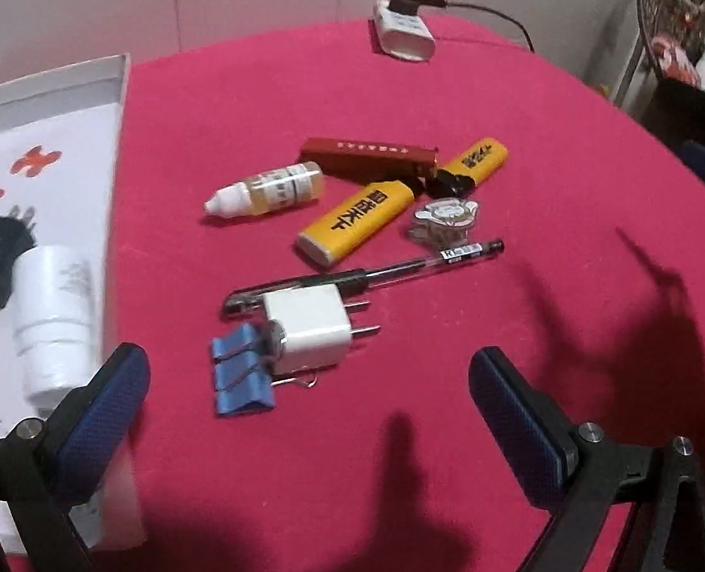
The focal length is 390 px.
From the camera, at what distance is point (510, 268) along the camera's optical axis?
0.655ft

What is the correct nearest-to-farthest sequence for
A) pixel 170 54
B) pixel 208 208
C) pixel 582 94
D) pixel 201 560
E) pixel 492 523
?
pixel 201 560 → pixel 492 523 → pixel 208 208 → pixel 170 54 → pixel 582 94

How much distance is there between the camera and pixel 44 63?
20.7 cm

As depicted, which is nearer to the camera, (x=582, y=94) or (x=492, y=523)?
(x=492, y=523)

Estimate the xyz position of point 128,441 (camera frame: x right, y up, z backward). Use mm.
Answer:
(-81, -61, -120)

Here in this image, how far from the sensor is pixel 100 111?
223mm

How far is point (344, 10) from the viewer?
14.67 inches

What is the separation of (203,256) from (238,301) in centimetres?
3.5

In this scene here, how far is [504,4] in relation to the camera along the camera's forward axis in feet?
1.77

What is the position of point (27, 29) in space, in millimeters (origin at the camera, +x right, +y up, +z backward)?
(-256, 201, -174)

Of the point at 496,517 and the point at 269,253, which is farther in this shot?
the point at 269,253

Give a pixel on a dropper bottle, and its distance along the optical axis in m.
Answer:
(267, 197), 0.181 m

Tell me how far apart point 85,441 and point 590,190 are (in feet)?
1.09

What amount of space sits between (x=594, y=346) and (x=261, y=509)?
17.8 centimetres

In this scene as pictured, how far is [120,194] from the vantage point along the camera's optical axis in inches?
7.29

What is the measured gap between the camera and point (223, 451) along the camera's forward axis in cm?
12.8

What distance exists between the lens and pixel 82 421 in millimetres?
68

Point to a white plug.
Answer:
(311, 330)

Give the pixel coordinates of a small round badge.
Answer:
(446, 217)

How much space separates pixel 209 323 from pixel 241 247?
4.3 centimetres

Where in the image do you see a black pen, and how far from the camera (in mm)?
(364, 277), 171 mm

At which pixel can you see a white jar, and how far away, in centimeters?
[53,318], 10.5 centimeters

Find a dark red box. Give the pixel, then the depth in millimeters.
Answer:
(370, 155), 205 millimeters
